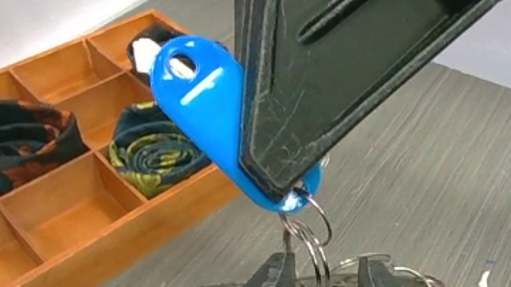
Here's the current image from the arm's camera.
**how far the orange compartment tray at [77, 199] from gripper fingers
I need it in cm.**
40.1 cm

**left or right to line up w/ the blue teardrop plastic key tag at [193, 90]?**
left

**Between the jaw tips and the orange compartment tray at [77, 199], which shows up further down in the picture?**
the jaw tips

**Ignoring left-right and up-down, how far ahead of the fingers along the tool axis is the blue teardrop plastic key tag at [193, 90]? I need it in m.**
0.016 m

